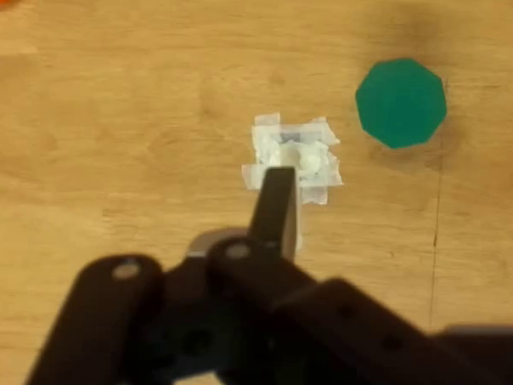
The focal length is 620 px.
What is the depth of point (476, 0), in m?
0.295
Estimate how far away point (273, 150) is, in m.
0.305
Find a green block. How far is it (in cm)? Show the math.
Location: (400, 91)
Endpoints: (364, 78), (436, 127)
Span in pixels = sqrt((436 - 364)^2 + (127 - 78)^2) = 87 px
Real span: about 3.7 cm
Depth = focal length * real span / span in pixels = 620 * 3.7 / 87 = 26.4 cm
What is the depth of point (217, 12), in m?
0.300
